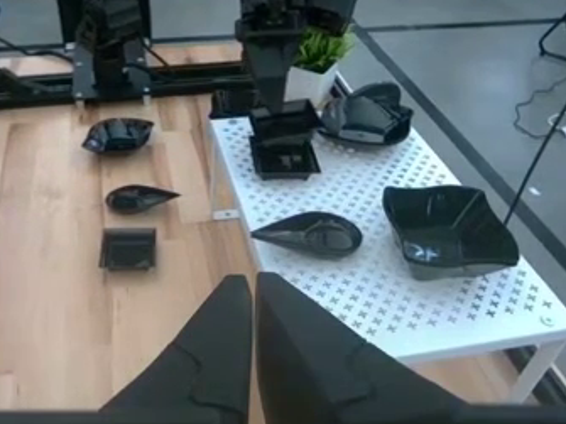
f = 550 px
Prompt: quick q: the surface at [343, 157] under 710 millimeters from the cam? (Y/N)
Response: Y

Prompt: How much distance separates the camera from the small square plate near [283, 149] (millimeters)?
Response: 553 millimeters

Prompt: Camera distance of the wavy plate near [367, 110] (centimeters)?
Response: 58.1 centimeters

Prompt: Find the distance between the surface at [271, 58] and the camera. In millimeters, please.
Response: 525 millimeters

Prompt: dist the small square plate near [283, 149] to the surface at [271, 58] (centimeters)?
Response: 8.9 centimeters

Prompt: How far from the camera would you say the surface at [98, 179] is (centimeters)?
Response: 71.1 centimeters

